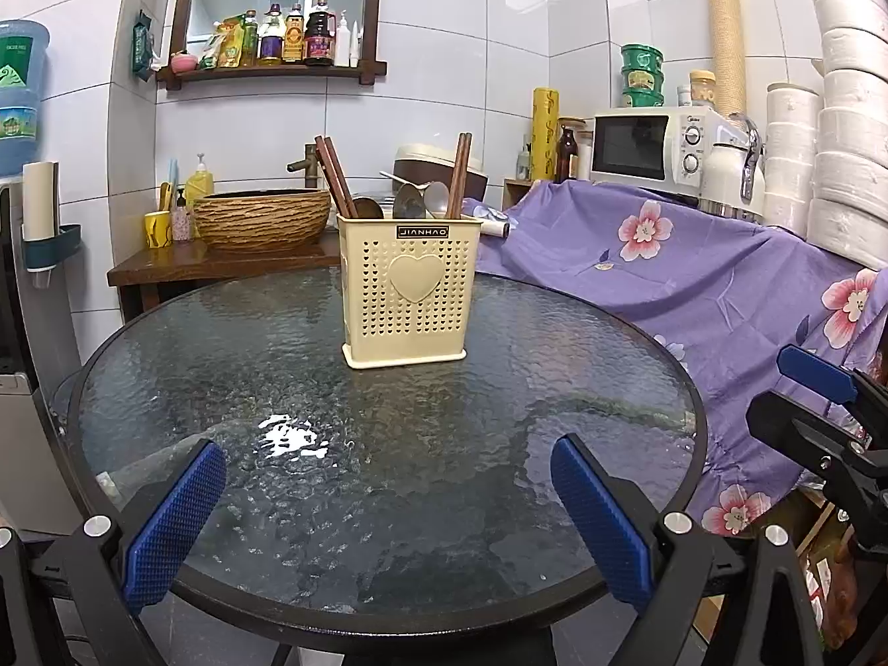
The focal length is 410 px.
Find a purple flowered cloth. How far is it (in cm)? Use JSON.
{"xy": [688, 282], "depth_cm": 66.3}
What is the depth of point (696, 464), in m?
0.258
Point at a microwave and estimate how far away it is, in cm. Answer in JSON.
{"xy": [648, 146], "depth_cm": 87.6}
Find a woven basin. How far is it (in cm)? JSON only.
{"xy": [260, 219], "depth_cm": 90.9}
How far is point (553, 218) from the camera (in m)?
1.129
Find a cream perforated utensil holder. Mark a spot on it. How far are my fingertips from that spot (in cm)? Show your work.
Where the fingertips would meet: pixel (388, 428), depth ~ 13.1 cm
Cream perforated utensil holder: pixel (408, 292), depth ~ 40.6 cm
Ahead = object depth - fingertip depth = 40.6 - 13.1 = 27.5 cm
Right of the fingertips ~ 1.9 cm
Down from the fingertips ~ -6.5 cm
Total distance = sqrt(ahead**2 + right**2 + down**2) = sqrt(27.5**2 + 1.9**2 + (-6.5)**2) = 28.3 cm
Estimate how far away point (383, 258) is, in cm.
38.7
